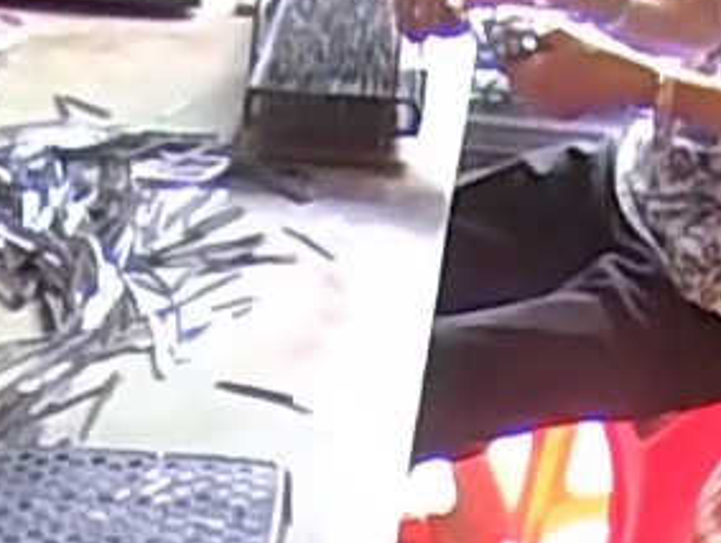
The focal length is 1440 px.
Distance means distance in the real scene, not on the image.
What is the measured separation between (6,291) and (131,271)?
0.322ft

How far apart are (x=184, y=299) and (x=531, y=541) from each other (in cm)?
79.6

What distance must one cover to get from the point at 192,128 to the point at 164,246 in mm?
267

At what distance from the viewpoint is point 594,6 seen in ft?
4.755

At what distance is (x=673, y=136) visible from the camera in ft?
4.108

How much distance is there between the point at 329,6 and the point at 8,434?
765mm

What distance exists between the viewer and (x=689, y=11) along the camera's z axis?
1.373 meters

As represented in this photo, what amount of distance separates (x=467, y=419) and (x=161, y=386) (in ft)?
1.075

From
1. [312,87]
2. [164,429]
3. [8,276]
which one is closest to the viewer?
[164,429]

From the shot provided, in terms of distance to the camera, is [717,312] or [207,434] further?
[717,312]

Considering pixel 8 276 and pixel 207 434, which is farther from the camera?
pixel 8 276

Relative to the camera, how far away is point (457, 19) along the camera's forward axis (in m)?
1.346

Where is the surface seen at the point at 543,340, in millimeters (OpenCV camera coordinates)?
(147, 55, 1151)

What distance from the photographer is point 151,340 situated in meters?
0.945

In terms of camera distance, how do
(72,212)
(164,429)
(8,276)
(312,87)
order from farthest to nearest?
(312,87)
(72,212)
(8,276)
(164,429)

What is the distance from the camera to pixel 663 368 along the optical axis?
119.4 centimetres

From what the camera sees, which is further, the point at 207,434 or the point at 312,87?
the point at 312,87

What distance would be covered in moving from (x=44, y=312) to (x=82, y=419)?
134 mm

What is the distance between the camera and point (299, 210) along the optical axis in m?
1.177

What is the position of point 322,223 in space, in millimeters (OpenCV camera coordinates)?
(-31, -39, 1163)

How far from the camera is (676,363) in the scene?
119.5cm

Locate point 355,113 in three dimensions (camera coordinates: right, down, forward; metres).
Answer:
(-0.005, -0.138, 1.260)

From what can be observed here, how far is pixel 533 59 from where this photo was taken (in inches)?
47.00
